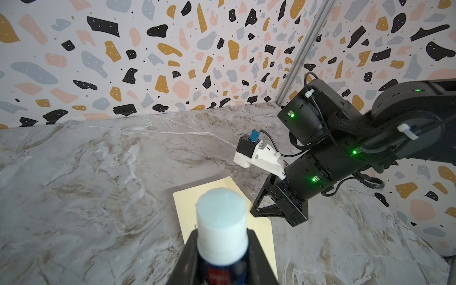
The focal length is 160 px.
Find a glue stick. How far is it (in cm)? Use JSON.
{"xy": [222, 242], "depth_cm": 6.6}
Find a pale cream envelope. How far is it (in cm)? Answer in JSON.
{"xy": [186, 197], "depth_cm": 34.1}
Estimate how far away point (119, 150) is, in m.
0.38
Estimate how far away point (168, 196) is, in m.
0.34
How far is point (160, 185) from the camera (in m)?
0.35
